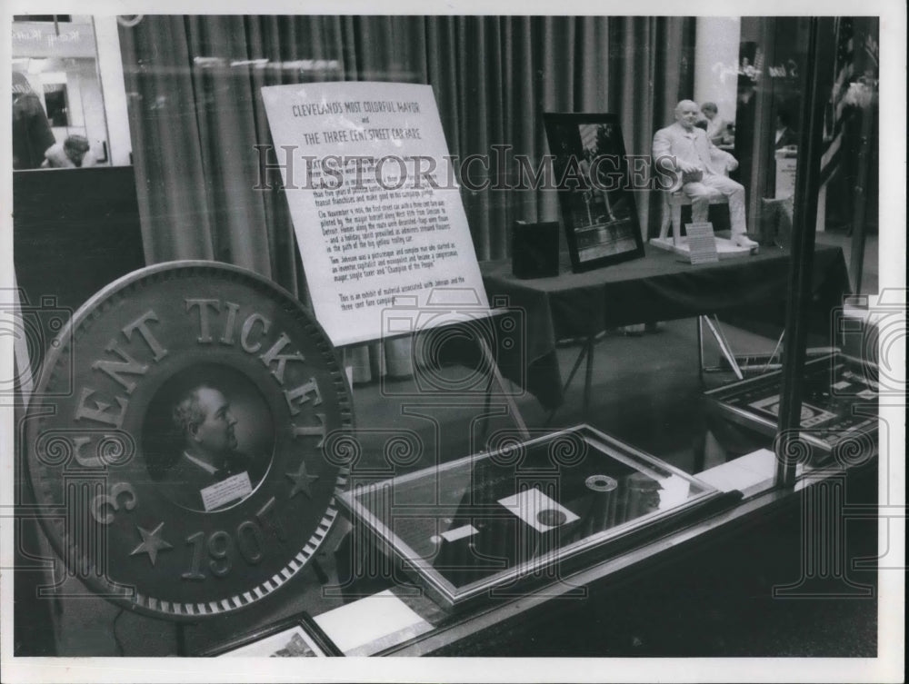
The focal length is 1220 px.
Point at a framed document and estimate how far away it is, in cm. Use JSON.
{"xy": [594, 189], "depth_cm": 441.7}
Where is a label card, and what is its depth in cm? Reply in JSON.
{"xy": [371, 203], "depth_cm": 414.6}
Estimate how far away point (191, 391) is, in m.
3.804
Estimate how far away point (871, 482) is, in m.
4.384
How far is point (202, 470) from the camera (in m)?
3.869
